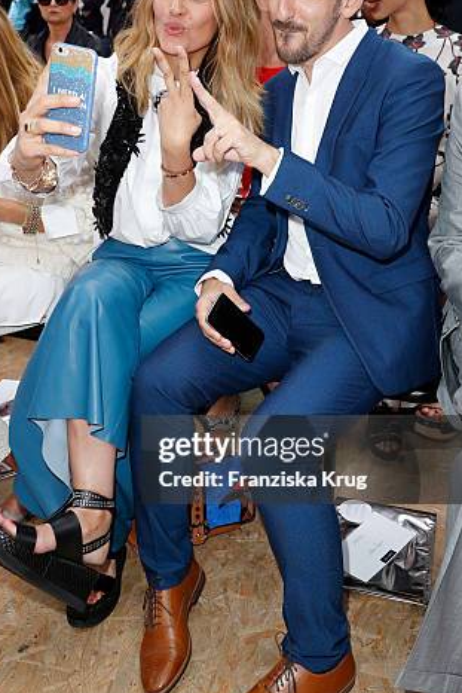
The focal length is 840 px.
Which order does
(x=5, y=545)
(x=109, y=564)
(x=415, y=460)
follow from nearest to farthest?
(x=5, y=545), (x=109, y=564), (x=415, y=460)

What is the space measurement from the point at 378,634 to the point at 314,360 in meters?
0.69

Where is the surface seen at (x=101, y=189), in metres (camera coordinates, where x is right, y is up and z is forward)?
(-0.35, 0.42, 2.24)

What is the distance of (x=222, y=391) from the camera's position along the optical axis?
79.2 inches

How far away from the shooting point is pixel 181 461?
202 cm

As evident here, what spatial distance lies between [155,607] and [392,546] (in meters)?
0.64

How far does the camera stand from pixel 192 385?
1953mm

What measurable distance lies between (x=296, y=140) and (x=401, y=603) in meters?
1.18

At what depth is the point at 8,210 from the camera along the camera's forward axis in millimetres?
2384

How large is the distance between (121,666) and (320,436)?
0.71m

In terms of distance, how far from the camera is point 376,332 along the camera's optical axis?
6.17ft

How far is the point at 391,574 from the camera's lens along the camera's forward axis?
216 centimetres

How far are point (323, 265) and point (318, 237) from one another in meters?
0.07

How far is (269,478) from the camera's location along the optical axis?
1.81 meters

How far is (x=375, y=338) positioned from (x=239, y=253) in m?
0.41

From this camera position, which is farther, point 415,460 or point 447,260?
point 415,460

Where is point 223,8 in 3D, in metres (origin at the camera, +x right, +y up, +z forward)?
(-0.02, 0.87, 2.13)

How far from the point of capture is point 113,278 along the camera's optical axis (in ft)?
6.72

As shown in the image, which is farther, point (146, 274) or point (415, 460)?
point (415, 460)

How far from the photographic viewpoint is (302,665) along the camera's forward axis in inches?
70.3

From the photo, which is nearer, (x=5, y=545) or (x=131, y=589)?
(x=5, y=545)

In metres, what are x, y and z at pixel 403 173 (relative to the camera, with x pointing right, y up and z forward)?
(0.37, 0.38, 1.82)

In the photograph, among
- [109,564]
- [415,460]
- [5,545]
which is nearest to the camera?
[5,545]
